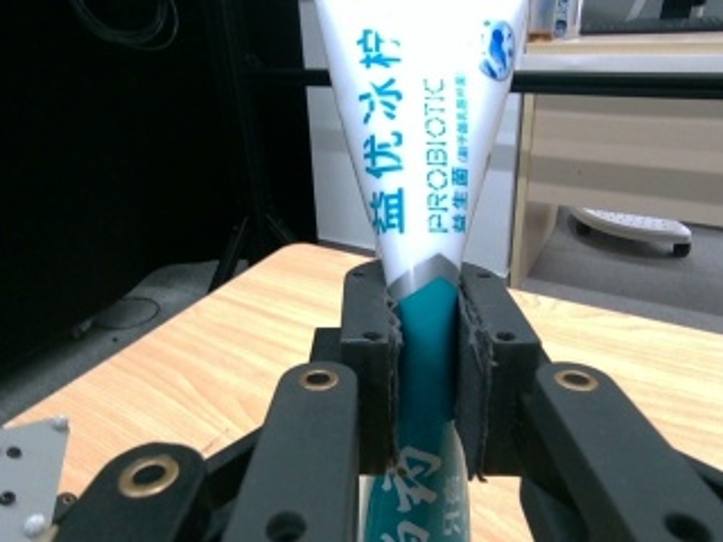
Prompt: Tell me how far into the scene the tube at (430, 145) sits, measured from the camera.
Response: 8.5 centimeters.

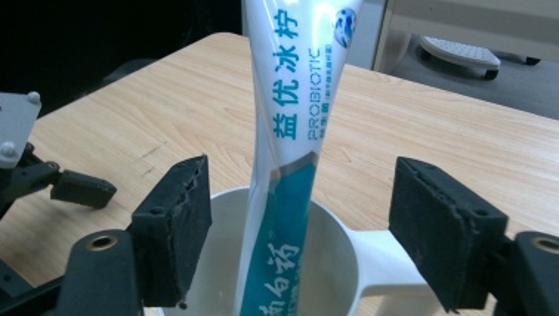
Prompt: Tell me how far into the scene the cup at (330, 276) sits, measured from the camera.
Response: 13.9 centimeters.

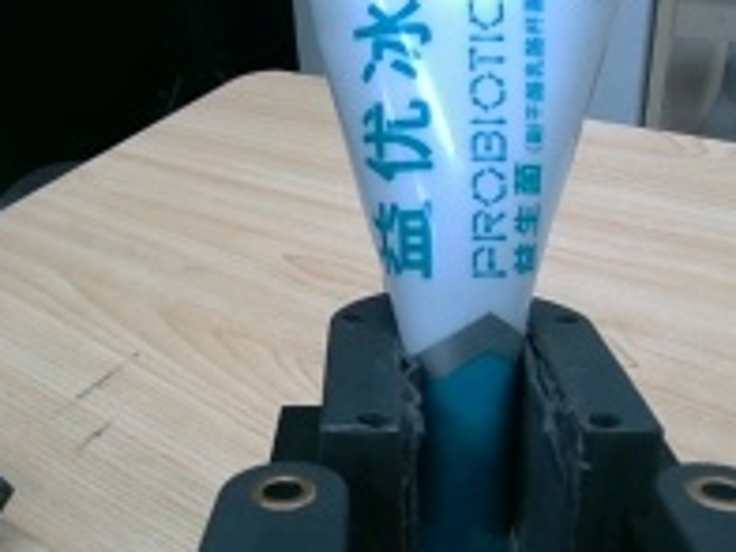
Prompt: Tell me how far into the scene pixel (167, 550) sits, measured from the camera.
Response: 24.0 centimeters.

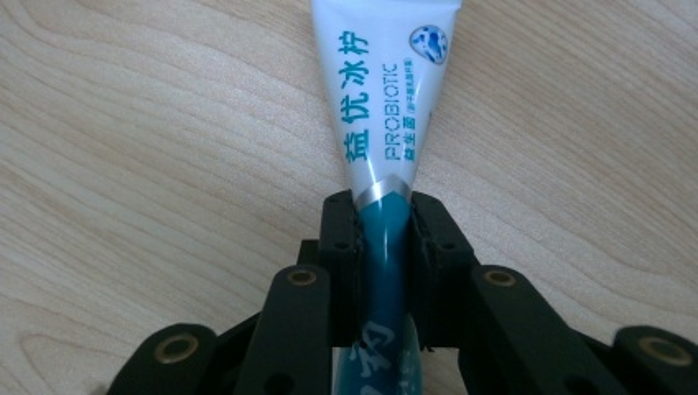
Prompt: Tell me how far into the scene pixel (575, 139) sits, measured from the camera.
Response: 12.0 centimeters.

